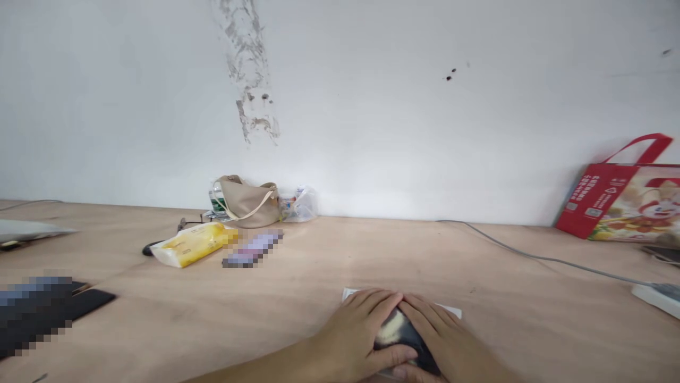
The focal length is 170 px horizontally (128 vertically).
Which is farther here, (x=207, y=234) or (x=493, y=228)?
(x=493, y=228)

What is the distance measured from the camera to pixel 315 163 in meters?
0.887

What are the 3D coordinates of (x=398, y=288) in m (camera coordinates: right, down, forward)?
(0.100, 0.256, 0.332)

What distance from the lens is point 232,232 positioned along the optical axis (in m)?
0.509

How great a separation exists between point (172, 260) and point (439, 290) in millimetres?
586

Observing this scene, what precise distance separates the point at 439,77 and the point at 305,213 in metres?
1.377

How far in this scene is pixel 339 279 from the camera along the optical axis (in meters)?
0.352

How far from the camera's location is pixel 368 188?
2.861 feet

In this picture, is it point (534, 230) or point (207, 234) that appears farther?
point (534, 230)

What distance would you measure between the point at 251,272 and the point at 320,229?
243 millimetres

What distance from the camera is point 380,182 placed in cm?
88.3

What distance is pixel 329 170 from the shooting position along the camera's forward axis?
887mm

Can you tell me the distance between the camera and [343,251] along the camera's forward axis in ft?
1.473

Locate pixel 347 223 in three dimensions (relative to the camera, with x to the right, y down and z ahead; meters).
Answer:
(-0.001, 0.158, 0.630)

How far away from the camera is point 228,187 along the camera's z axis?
534mm

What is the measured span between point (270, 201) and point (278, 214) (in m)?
0.081

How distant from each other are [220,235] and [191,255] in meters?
0.081

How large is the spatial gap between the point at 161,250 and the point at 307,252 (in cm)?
33.8

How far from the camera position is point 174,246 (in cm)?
39.4

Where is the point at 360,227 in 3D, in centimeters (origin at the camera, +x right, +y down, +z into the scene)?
(4.4, 16.8, 58.6)
